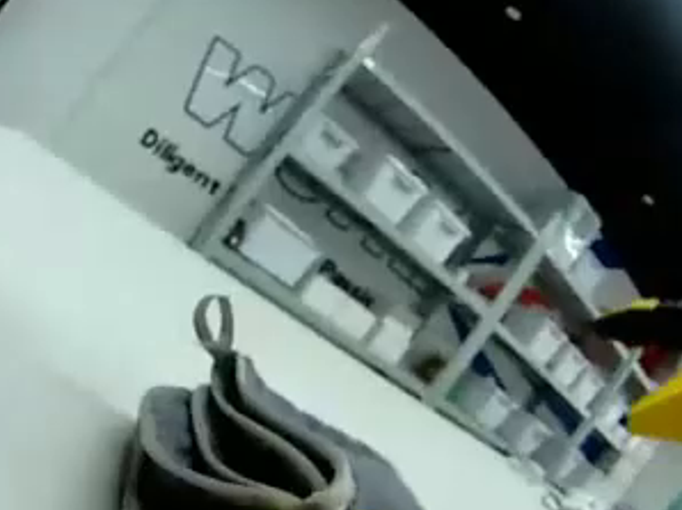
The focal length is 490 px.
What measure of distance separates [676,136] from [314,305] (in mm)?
2397

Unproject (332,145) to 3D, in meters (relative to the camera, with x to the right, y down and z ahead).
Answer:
(-0.036, -0.539, 2.344)

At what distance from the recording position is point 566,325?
3.669m

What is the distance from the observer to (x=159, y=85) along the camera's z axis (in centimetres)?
239.9

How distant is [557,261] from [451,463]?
2.373m

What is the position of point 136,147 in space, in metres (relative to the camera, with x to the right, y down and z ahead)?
(-1.093, -0.602, 2.426)

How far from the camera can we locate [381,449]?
1.760 ft

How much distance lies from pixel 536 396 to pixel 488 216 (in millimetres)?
1858

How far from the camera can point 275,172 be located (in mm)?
2727

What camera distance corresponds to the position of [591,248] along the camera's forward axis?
3.788 meters

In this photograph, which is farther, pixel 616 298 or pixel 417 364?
pixel 616 298

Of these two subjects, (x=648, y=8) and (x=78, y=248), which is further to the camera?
(x=648, y=8)

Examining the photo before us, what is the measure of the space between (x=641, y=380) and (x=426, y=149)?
8.940 feet

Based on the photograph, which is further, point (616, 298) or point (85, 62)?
point (616, 298)

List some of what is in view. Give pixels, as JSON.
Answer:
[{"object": "grey towel", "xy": [234, 442]}]

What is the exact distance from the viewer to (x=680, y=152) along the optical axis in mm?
2428

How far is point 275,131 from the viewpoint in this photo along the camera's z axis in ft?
8.837

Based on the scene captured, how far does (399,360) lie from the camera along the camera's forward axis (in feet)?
9.503
